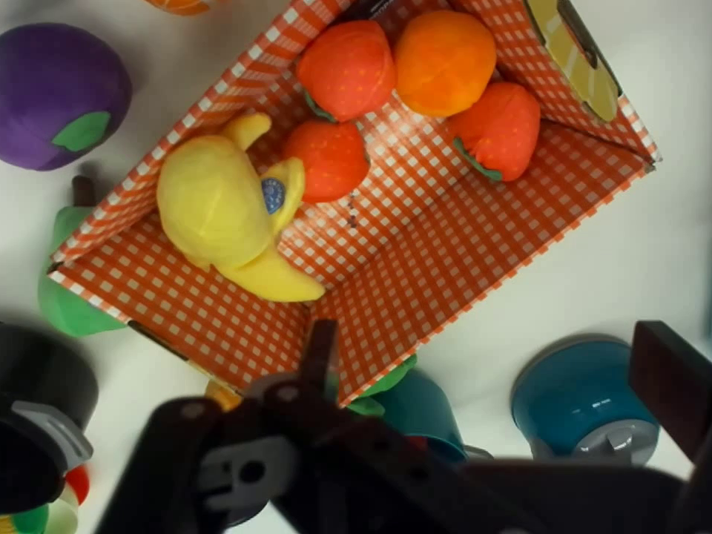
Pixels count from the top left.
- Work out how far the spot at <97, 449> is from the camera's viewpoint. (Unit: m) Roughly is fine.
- Estimated at 0.47 m.
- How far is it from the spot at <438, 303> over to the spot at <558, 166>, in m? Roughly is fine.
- It's about 0.11 m.
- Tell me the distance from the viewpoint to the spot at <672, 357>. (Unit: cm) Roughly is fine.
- 13 cm, roughly.
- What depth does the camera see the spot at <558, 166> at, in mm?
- 314 mm from the camera.
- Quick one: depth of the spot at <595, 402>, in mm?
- Estimated at 427 mm.
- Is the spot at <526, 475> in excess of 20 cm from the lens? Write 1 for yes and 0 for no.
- 0
